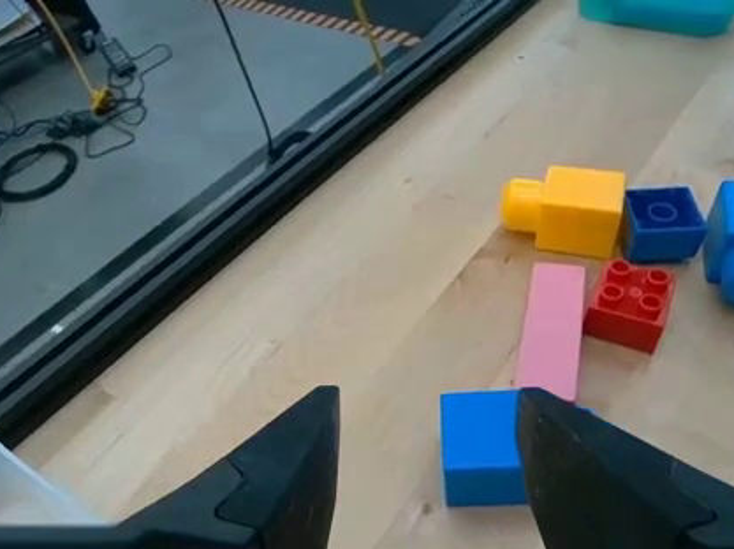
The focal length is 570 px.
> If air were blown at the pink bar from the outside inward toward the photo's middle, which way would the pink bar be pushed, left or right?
Left.
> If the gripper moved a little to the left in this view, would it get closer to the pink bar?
No.
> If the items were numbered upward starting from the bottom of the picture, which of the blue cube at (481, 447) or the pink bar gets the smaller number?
The blue cube.
